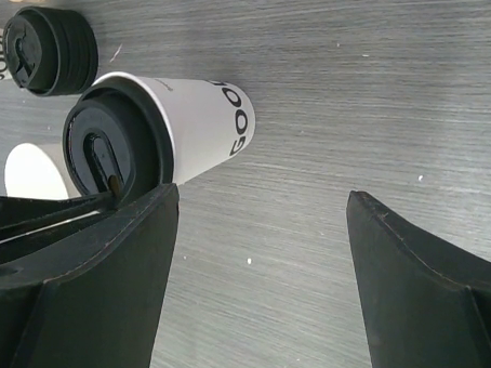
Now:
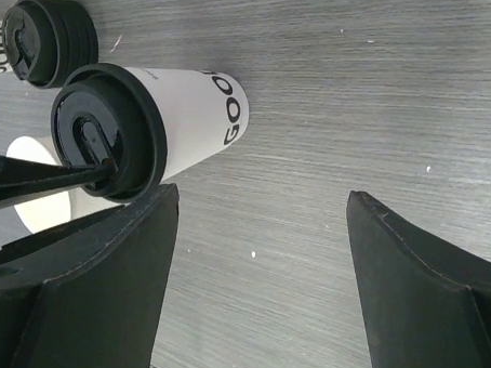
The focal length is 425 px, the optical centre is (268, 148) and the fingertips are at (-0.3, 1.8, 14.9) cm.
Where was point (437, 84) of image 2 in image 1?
[429, 97]
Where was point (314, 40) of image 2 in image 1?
[311, 53]
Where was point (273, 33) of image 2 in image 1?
[271, 45]
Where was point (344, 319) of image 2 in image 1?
[338, 325]
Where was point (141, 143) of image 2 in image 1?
[147, 159]
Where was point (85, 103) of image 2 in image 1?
[97, 119]
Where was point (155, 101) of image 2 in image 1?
[163, 114]
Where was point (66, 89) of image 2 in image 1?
[79, 105]
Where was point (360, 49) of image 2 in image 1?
[356, 62]
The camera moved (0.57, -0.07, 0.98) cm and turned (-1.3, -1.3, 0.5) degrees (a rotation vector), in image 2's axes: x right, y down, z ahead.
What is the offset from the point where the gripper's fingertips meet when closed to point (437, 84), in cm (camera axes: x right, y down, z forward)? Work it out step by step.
Match in image 1: (429, 97)
Lens distortion: small
Corrected for the turn = (429, 97) rotated by (1.3, 1.3, -0.5) degrees = (440, 85)
Parallax in x = 440 - 437 = 3 px, too small to triangulate
Estimated depth ≈ 26.0 cm
Right of the camera = (x - centre x) * depth / focal length = (437 - 268) * 26.0 / 425 = 10.3 cm
Down from the camera = (y - centre y) * depth / focal length = (84 - 148) * 26.0 / 425 = -3.9 cm
From the fingertips = (right, down, depth) - fingertips = (10.3, -3.9, 26.0) - (-0.3, 1.8, 14.9) = (10.6, -5.7, 11.1) cm
Between the fingers? no
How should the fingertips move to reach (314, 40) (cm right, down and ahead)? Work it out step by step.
Match in image 1: (311, 53)
Lens distortion: small
Corrected for the turn = (311, 53) rotated by (1.3, 1.3, -0.5) degrees = (320, 42)
Parallax in x = 320 - 314 = 6 px, too small to triangulate
Estimated depth ≈ 29.8 cm
Right of the camera = (x - centre x) * depth / focal length = (314 - 268) * 29.8 / 425 = 3.2 cm
Down from the camera = (y - centre y) * depth / focal length = (40 - 148) * 29.8 / 425 = -7.6 cm
From the fingertips = (right, down, depth) - fingertips = (3.2, -7.6, 29.8) - (-0.3, 1.8, 14.9) = (3.5, -9.4, 14.9) cm
Between the fingers? no
